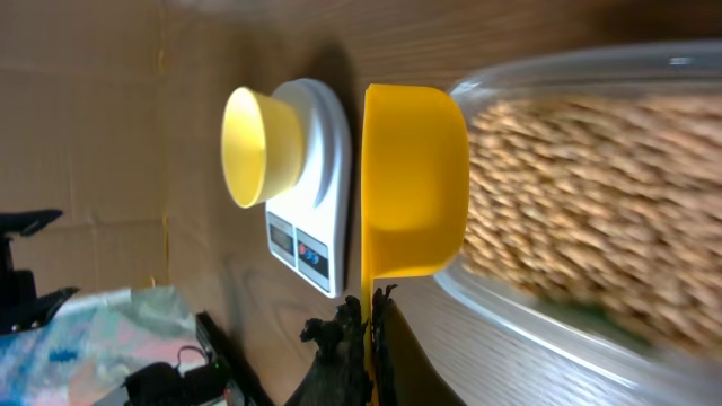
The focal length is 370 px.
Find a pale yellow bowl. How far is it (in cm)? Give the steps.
Pixel: (264, 137)
Edge pixels: (258, 202), (267, 95)
Span in the image = √((267 - 258)² + (202 - 95)²) = 107 px
Physical span ≈ 10.0 cm
Distance = focal length · physical span / span in the image = 370 · 10.0 / 107 = 34.6 cm
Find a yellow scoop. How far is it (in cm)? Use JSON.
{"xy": [414, 150], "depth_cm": 10.1}
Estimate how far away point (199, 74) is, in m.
0.739
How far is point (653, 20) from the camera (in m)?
0.173
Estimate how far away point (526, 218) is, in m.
0.175
